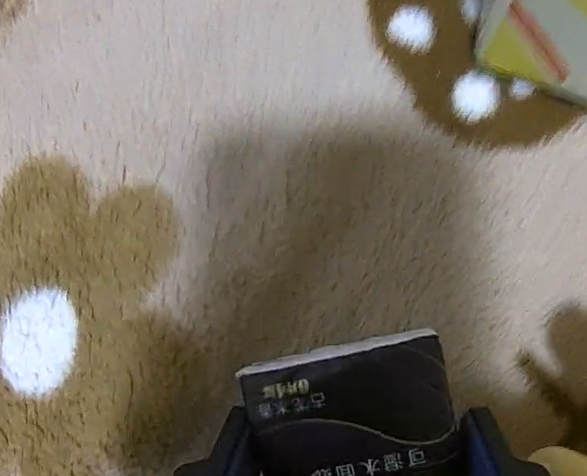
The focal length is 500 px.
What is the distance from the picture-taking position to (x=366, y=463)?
97 mm

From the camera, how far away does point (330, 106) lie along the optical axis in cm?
15.8

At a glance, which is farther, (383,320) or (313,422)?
(383,320)

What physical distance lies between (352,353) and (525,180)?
91 millimetres

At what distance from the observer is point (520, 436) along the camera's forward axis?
0.133 metres

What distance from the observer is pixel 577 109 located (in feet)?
0.511

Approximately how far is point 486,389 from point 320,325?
54mm

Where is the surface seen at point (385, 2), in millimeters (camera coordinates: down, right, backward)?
(-86, 30, -164)

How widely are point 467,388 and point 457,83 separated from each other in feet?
0.332

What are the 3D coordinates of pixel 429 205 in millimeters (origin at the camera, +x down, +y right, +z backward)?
(-11, 42, -151)

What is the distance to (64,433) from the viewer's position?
0.140 m

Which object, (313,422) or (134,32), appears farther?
(134,32)

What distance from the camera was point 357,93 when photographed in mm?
159

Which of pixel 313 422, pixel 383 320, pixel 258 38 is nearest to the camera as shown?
pixel 313 422

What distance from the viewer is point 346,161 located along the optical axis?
155 mm

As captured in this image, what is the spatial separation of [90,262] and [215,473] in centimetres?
9.0

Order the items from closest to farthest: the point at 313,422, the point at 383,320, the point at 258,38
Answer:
the point at 313,422
the point at 383,320
the point at 258,38

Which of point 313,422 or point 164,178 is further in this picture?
point 164,178

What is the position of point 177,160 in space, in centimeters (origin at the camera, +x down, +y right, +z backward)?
(-2.5, -3.8, -15.8)

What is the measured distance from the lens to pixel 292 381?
0.103 meters

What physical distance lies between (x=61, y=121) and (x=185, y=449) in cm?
12.0

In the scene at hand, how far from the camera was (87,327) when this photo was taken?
148 millimetres

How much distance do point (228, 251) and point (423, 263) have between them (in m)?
0.059
